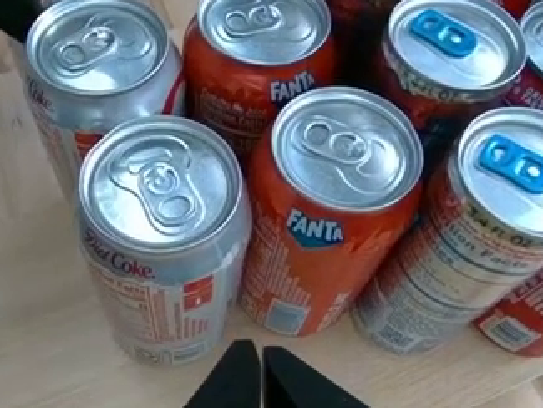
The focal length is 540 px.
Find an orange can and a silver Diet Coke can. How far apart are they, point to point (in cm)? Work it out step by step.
Orange can: at (334, 171), depth ≈ 18.7 cm
Silver Diet Coke can: at (164, 209), depth ≈ 17.5 cm
Gap across the image ≈ 5.9 cm
Depth gap = 18.7 - 17.5 = 1.2 cm
Distance = sqrt(gap across the image^2 + depth gap^2) = sqrt(5.9^2 + 1.2^2) = 6.0 cm
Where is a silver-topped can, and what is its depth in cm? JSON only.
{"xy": [520, 193], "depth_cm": 17.5}
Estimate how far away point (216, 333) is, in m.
0.252
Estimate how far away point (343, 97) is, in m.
0.199
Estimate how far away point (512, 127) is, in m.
0.186
